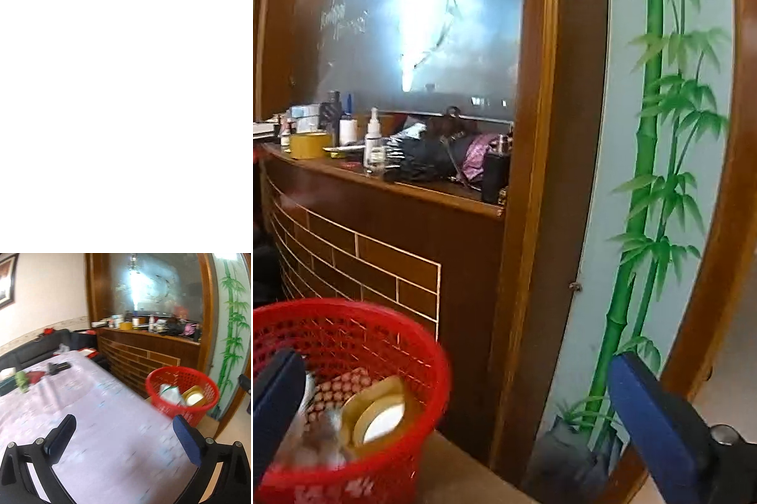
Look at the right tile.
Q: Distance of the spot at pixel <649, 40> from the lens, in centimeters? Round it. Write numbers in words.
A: forty-two centimetres
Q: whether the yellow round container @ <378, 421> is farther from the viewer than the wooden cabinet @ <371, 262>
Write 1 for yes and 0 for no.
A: 0
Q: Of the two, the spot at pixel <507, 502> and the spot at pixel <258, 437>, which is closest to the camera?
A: the spot at pixel <258, 437>
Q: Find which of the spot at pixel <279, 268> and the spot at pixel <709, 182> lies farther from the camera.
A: the spot at pixel <279, 268>
